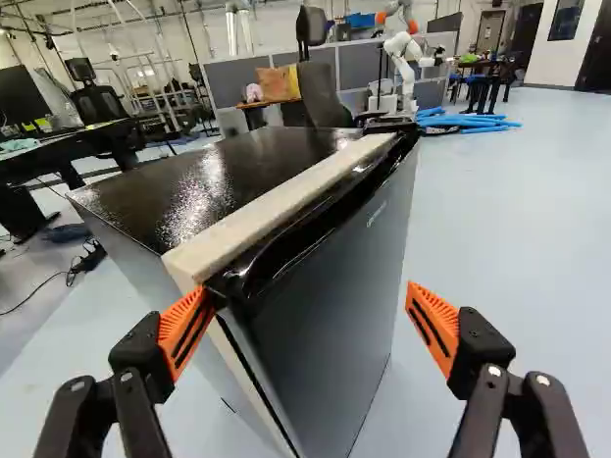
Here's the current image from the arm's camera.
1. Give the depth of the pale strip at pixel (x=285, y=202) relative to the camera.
23.7 cm
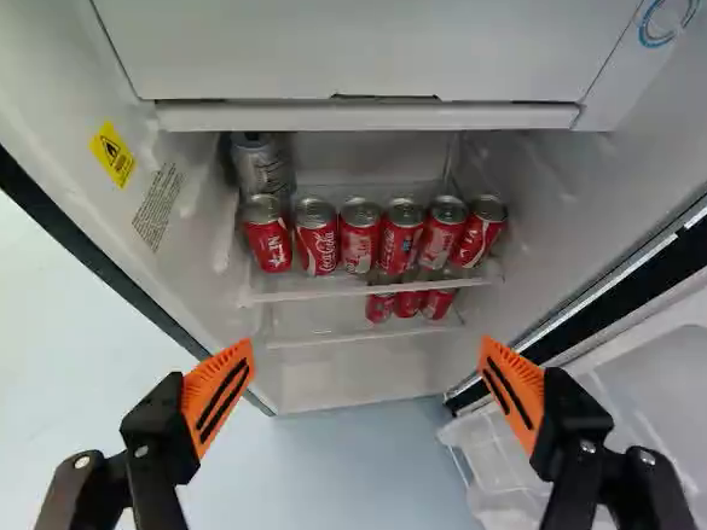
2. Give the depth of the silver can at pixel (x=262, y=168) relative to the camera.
36.9 cm
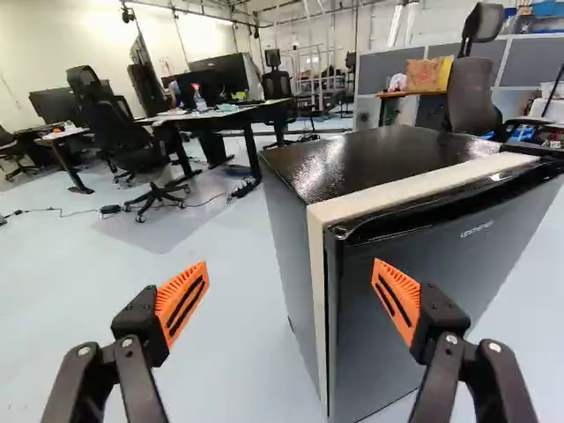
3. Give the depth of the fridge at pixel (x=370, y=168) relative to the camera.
36.9 cm
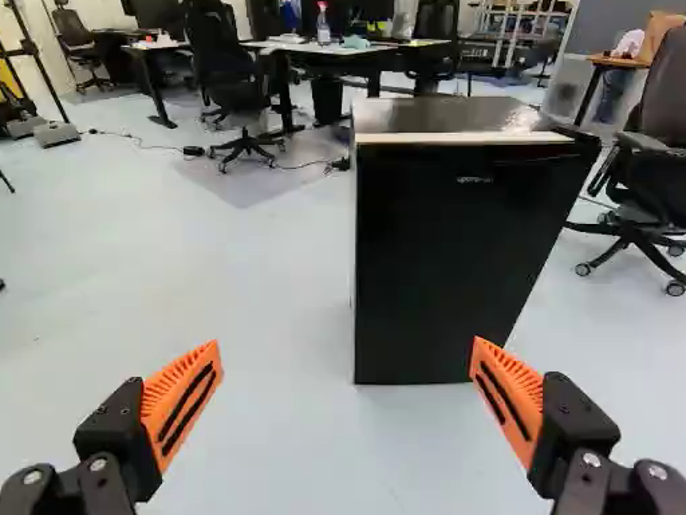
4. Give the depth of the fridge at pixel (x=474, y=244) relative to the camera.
72.8 cm
